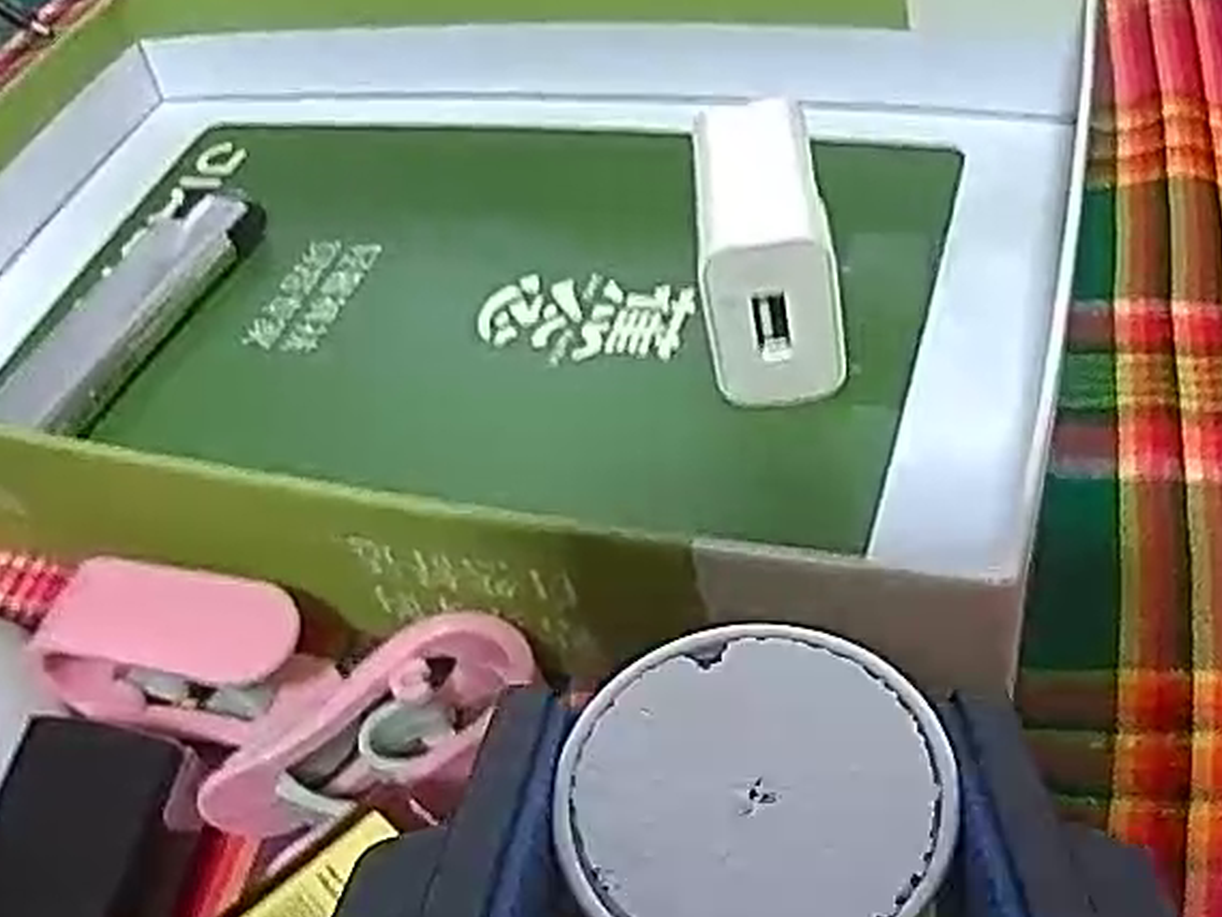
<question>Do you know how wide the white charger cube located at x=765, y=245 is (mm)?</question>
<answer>I'd estimate 21 millimeters.</answer>
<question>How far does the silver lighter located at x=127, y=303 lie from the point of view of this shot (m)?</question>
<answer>Roughly 0.245 meters from the viewpoint.</answer>
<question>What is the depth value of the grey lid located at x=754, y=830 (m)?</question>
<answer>Approximately 0.104 meters.</answer>
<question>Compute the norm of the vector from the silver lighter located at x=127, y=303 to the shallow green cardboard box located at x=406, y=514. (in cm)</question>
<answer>Close to 11.9 centimeters.</answer>
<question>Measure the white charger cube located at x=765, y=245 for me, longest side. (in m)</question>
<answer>0.051 meters or so.</answer>
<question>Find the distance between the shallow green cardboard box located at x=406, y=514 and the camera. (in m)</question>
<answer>Its depth is about 0.164 meters.</answer>
